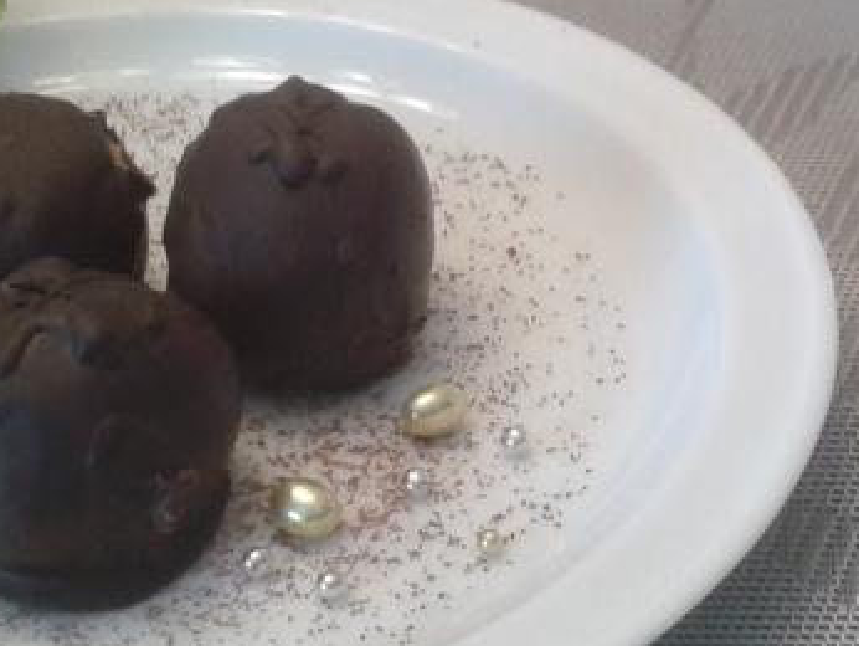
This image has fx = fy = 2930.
Q1. How far back from the lens is the chocolate ball at (75, 438) (m)? Return JSON.
A1. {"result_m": 0.373}

